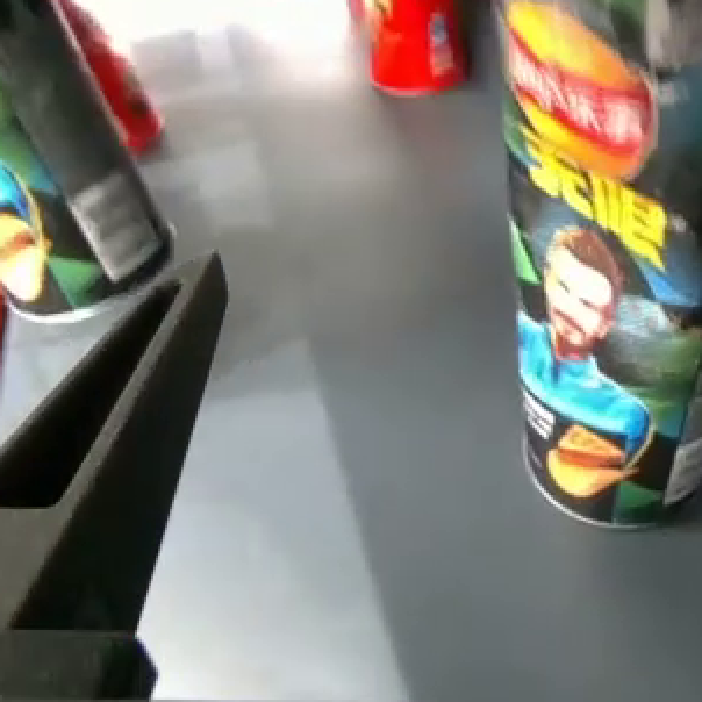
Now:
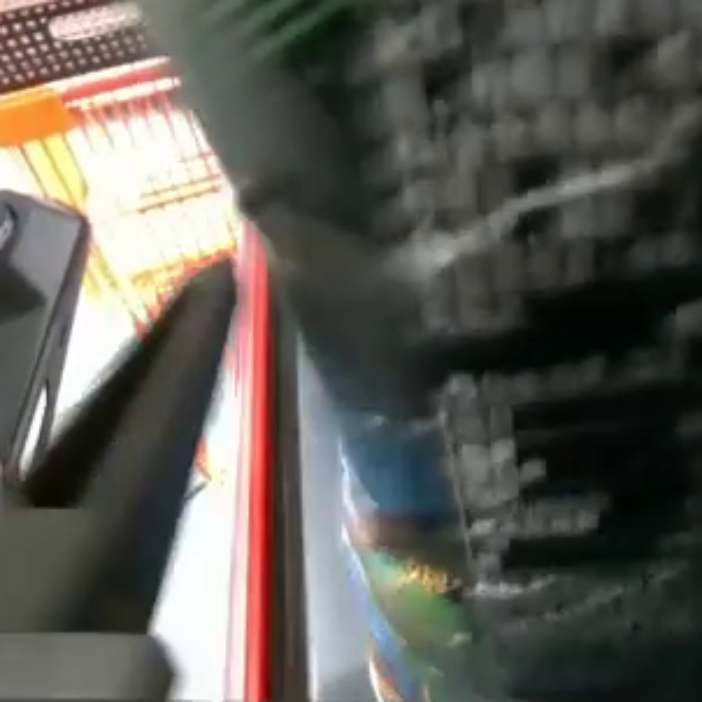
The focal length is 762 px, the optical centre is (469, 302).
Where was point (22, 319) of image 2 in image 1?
out of view
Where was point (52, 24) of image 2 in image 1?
out of view
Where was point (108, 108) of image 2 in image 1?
out of view
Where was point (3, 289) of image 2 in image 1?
out of view
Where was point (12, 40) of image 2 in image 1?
out of view
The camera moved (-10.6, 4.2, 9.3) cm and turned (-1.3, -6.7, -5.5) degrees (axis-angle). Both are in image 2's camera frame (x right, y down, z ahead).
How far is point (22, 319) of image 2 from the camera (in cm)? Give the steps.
Match in image 1: out of view, so can't triangulate
Depth by eye ≈ 42.3 cm
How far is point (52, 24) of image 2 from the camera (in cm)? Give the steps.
Match in image 1: out of view, so can't triangulate
Depth by eye ≈ 60.8 cm
